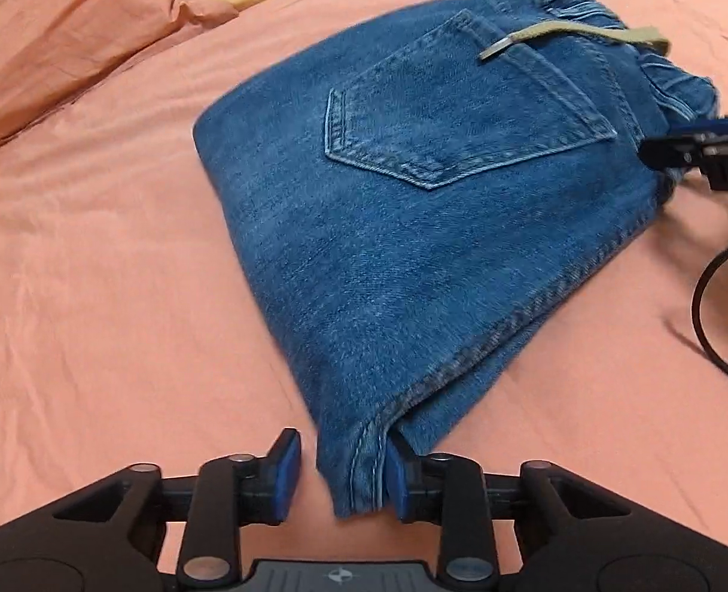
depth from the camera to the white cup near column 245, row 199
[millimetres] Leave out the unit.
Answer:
No white cup in this image.
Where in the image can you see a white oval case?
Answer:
Can't see any white oval case.
